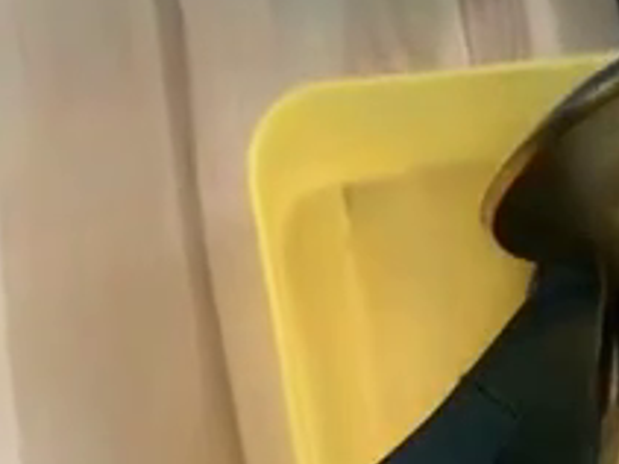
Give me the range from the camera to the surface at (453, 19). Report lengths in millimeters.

From the viewpoint of this photo, the surface at (453, 19) is 287 mm away.

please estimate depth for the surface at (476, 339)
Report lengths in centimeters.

In camera coordinates, the surface at (476, 339) has a depth of 26.7 cm.

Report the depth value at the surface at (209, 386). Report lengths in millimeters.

The surface at (209, 386) sits 265 mm from the camera.

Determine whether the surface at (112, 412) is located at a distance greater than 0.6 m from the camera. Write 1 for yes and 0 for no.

0

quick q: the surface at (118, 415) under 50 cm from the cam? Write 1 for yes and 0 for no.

1

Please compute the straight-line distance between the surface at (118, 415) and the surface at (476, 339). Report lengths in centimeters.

The straight-line distance between the surface at (118, 415) and the surface at (476, 339) is 9.4 cm.

